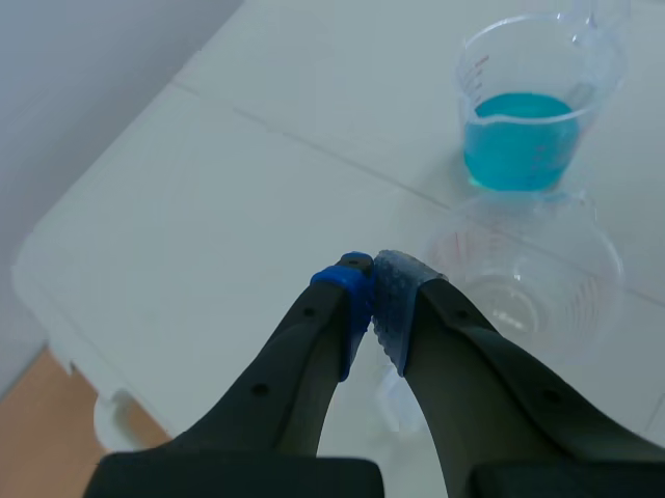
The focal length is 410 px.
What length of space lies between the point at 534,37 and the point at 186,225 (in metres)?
0.313

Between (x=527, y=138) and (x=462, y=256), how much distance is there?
0.091m

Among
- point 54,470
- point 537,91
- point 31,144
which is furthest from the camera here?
point 54,470

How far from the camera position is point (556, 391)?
0.067m

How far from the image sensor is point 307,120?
1.282ft

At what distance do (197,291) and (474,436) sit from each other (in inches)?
11.87

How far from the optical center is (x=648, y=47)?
32.7 cm

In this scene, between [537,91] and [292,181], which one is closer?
[537,91]

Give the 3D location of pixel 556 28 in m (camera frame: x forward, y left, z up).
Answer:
(0.260, -0.142, 0.148)

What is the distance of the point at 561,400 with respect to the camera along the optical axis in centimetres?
6.5

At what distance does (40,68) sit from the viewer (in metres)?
0.478

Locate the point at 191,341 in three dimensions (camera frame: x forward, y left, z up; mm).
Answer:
(325, 115, -68)

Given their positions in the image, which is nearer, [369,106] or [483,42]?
[483,42]

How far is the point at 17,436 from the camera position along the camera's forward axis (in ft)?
1.922

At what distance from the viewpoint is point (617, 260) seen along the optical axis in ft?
0.875

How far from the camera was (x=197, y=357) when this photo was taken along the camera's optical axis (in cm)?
31.8

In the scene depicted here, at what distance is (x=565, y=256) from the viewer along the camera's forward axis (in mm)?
277

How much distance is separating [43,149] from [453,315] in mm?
602

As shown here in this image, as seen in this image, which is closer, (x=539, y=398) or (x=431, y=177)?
(x=539, y=398)

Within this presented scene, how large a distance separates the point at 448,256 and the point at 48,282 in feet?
1.227

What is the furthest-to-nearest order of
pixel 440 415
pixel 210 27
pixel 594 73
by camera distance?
pixel 210 27 > pixel 594 73 > pixel 440 415

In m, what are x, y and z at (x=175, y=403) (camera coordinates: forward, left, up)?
(0.307, 0.121, -0.111)

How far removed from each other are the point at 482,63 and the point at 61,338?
0.410 metres
